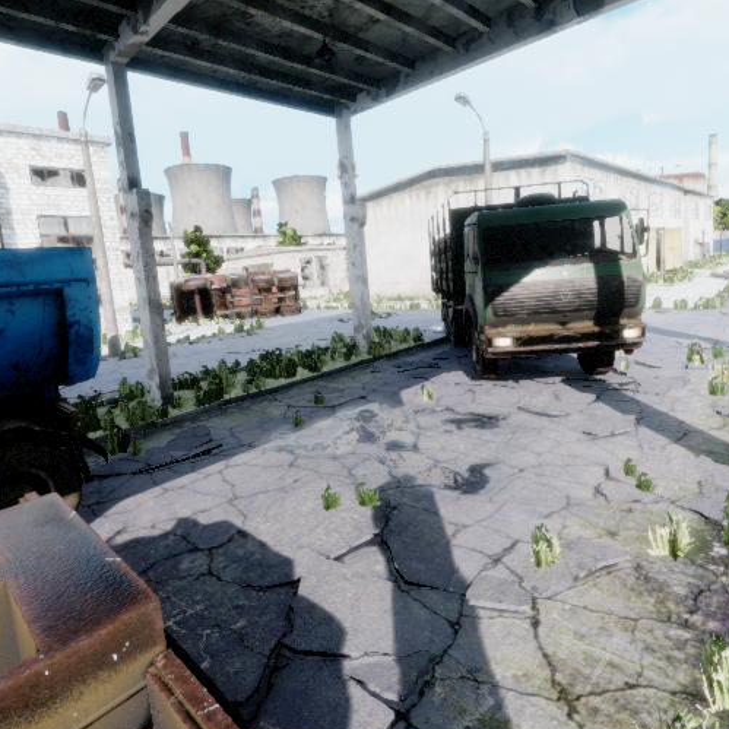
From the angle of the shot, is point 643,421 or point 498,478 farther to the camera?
point 643,421

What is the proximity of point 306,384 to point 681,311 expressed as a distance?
50.4 feet

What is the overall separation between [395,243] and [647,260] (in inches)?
851

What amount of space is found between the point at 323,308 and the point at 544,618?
3103 centimetres

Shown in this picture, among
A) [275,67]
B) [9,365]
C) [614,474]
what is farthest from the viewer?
[275,67]

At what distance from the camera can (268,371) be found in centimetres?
1258

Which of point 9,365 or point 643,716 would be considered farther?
point 9,365

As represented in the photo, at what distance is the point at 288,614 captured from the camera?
159 inches

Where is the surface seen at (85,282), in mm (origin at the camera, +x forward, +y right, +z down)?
(5130, -3171, -943)

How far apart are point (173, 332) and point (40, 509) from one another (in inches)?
1019

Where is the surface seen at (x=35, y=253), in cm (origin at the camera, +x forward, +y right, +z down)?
(474, -348, -119)

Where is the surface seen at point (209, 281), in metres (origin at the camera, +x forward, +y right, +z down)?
(29.83, -10.17, -5.54)

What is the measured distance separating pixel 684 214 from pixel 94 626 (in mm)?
63164

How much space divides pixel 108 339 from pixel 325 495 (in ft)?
54.7

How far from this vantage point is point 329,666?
11.5 ft

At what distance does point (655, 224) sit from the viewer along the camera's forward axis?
40.2 m

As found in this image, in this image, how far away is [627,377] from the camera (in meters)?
9.81

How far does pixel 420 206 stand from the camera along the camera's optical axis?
32.3 m

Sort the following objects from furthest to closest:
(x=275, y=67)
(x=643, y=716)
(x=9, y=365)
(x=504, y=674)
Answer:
(x=275, y=67) → (x=9, y=365) → (x=504, y=674) → (x=643, y=716)

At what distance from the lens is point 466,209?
11.2 meters

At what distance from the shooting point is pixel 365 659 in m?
3.56

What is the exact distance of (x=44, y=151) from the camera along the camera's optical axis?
911 inches
